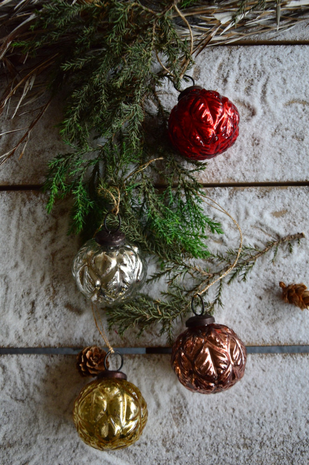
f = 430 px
How far is the silver glass ornament seen at (109,268) away from the gold glass ornament seen at (110,411)?
[A] 139 millimetres
[B] 208 millimetres
Answer: A
How far is the brown pine cone seen at (91,361) away from the copper glass ornament seen at (208,355)?
[A] 77 millimetres
[B] 133 millimetres
[C] 231 millimetres
[D] 401 millimetres
Answer: B
How broad is the brown pine cone seen at (91,361)?
Answer: 33 millimetres.
Jaw opening for the silver glass ornament seen at (109,268)?
[A] 49 millimetres
[B] 119 millimetres
[C] 76 millimetres
Answer: C
Does the copper glass ornament seen at (208,355) measure less than 60 millimetres from side to side?
[A] Yes
[B] No
Answer: B
Please work out how wide the gold glass ornament seen at (110,411) is.
[A] 37 millimetres
[B] 19 millimetres
[C] 144 millimetres
[D] 73 millimetres
Answer: D
